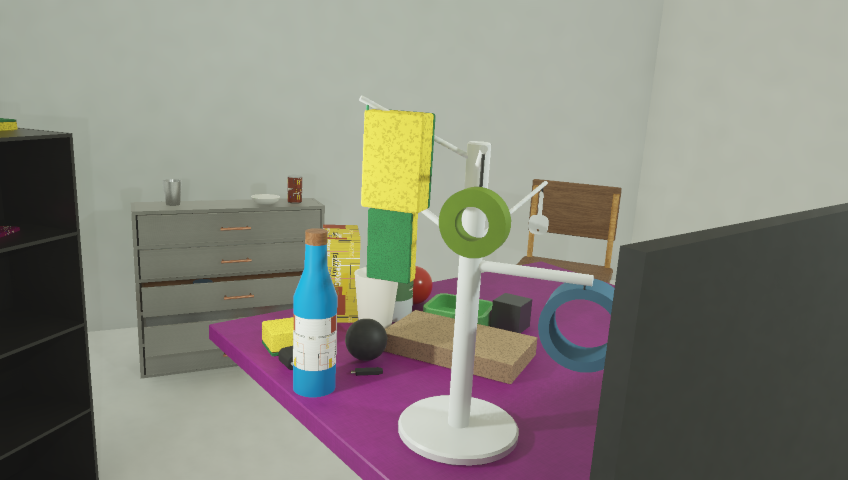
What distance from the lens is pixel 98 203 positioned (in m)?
3.03

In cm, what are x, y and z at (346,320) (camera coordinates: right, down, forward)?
(-14.2, 14.7, 116.6)

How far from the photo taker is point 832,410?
2.434ft

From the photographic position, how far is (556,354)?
0.75m

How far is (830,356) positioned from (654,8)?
390.7 centimetres

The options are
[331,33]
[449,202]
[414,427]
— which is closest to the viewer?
[449,202]

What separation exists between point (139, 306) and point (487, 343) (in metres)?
2.05

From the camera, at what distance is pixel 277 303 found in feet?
9.18

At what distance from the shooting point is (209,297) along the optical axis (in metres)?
2.67

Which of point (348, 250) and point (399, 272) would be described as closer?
point (399, 272)

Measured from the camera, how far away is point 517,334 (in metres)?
1.07

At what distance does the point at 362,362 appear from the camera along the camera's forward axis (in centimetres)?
100.7

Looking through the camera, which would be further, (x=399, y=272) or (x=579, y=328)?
(x=579, y=328)

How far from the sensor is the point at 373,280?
1.07 m

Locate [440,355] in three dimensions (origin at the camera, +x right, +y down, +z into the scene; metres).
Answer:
(0.026, 0.182, 1.005)

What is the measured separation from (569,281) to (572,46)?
11.486ft

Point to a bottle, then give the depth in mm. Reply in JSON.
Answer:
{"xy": [315, 321], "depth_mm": 862}

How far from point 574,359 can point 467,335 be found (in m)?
0.13
